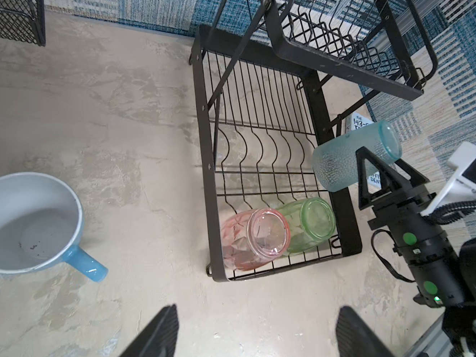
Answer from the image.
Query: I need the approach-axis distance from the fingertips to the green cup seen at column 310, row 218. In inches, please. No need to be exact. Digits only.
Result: 9
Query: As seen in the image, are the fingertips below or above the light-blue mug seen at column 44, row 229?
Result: below
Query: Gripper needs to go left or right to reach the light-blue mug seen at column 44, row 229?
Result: left
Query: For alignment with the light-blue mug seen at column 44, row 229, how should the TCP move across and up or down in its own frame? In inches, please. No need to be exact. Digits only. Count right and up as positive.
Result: [-10, -4]
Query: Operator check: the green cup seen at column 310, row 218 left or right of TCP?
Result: right
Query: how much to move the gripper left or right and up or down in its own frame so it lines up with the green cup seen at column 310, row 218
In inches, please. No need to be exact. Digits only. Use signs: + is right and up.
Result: [3, -4]
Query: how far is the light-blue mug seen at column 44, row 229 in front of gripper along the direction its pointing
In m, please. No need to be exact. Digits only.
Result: 0.17
